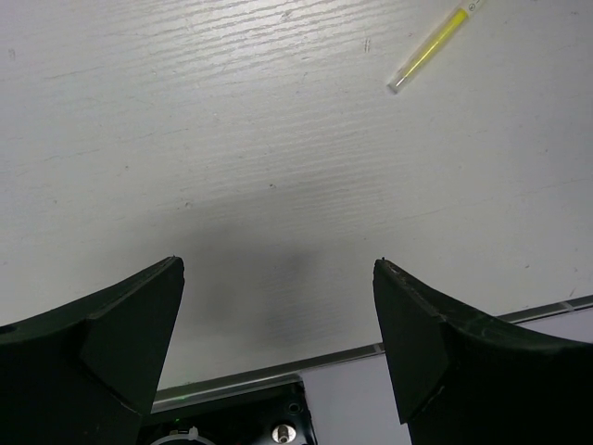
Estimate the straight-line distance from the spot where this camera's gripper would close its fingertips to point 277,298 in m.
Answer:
0.109

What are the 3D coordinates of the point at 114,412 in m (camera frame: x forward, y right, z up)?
(0.093, -0.045, -0.048)

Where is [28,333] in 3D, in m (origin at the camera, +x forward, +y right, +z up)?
(0.072, -0.052, -0.021)

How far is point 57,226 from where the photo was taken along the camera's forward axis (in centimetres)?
22.7

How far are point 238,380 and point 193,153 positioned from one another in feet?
0.556

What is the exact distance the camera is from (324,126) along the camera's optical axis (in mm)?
220

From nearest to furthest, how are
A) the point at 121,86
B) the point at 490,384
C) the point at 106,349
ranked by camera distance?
the point at 490,384 < the point at 106,349 < the point at 121,86

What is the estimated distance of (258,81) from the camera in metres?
0.210

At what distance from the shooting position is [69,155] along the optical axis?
0.215 metres

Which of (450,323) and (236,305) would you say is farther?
(236,305)

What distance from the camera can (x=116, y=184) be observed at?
0.222 metres

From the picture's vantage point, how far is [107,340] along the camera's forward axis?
89 millimetres

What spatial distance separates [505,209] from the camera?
24.5cm

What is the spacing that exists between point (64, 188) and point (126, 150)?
46 millimetres

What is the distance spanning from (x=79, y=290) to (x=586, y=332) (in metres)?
0.375

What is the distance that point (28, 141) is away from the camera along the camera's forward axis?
0.692 ft

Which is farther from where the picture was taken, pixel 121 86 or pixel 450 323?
pixel 121 86

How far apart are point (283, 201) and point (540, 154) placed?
17.1 centimetres

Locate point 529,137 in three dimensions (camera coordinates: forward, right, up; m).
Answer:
(0.231, 0.154, 0.057)

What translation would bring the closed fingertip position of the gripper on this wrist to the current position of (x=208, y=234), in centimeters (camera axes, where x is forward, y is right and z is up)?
(8.6, -4.7, 1.2)

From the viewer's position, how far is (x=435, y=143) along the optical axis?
0.749 feet

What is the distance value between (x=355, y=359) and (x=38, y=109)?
264mm

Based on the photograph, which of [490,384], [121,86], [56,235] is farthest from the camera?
[56,235]

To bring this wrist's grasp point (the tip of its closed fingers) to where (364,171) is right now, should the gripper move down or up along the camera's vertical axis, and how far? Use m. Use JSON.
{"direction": "up", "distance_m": 0.051}

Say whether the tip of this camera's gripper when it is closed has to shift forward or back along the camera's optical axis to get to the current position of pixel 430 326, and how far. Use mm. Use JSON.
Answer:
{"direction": "back", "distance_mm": 62}

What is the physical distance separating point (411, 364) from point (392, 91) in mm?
169

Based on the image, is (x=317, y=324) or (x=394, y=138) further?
(x=317, y=324)
